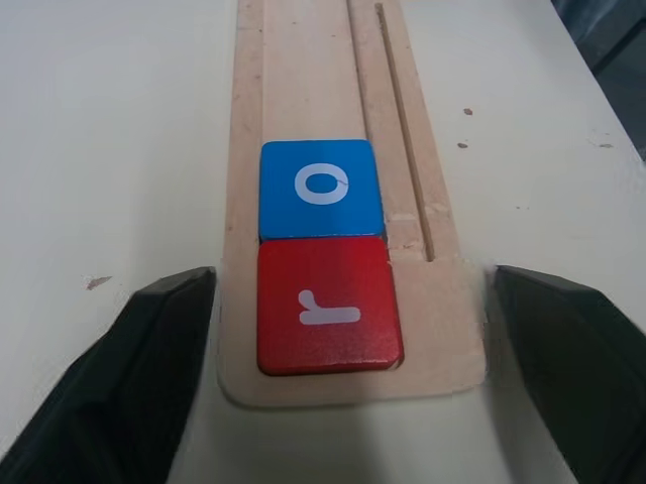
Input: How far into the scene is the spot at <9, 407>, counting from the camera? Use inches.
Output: It's 3.4 in away.
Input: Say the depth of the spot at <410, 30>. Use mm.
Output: Somewhere near 151 mm.
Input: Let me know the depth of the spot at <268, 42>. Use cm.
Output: That's 14.0 cm.
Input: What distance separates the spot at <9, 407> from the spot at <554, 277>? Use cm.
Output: Best guess: 12.4 cm.
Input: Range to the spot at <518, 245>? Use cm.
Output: Close to 11.0 cm.
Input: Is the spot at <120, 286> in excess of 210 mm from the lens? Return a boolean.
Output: false
